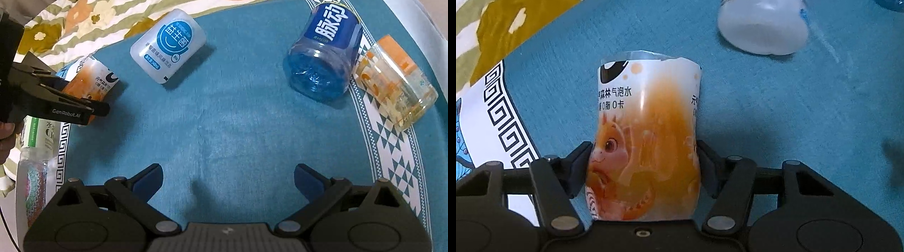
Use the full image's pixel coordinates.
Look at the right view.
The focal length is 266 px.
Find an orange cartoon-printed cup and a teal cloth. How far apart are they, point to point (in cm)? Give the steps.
Orange cartoon-printed cup: at (647, 135), depth ~ 11.2 cm
Teal cloth: at (773, 117), depth ~ 16.7 cm
Difference in the image plane ~ 8.9 cm
Depth difference = 16.7 - 11.2 = 5.5 cm
Total distance = sqrt(difference in the image plane**2 + depth difference**2) = sqrt(8.9**2 + 5.5**2) = 10.5 cm
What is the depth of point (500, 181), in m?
0.081
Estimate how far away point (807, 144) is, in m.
0.158
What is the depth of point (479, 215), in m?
0.057
